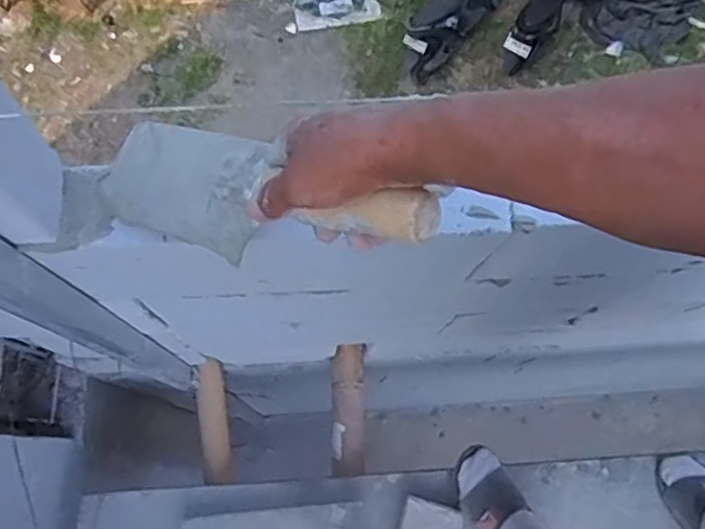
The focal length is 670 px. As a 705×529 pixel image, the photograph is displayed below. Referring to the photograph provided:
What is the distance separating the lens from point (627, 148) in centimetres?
29.7

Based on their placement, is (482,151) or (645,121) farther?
(482,151)

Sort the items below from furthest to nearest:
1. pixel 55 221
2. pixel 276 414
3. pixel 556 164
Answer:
pixel 276 414, pixel 55 221, pixel 556 164

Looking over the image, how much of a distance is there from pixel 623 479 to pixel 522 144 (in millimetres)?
1072

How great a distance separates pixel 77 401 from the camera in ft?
4.203

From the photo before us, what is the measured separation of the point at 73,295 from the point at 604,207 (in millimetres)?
511

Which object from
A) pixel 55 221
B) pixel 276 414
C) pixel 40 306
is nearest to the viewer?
pixel 55 221

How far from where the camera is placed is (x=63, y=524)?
1.068m

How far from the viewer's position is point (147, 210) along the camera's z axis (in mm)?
526

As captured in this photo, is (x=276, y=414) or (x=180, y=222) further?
(x=276, y=414)

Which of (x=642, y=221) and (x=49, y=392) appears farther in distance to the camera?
(x=49, y=392)

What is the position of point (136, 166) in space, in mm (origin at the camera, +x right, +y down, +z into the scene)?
(-173, -78, 533)

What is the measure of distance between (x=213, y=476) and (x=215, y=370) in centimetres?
19.0

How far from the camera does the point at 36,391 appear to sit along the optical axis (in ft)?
4.218

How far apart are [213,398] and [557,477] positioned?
63.7 centimetres

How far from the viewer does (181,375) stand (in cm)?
123.3

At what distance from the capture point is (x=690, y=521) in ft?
3.757

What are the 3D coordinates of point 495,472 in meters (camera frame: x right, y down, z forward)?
(0.246, 0.358, 1.161)

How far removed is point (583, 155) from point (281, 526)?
93.7cm

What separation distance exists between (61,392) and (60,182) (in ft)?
2.854

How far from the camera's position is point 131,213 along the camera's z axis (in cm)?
53.0

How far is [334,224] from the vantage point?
0.423 meters

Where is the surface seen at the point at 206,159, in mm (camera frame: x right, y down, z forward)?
(-117, -84, 532)
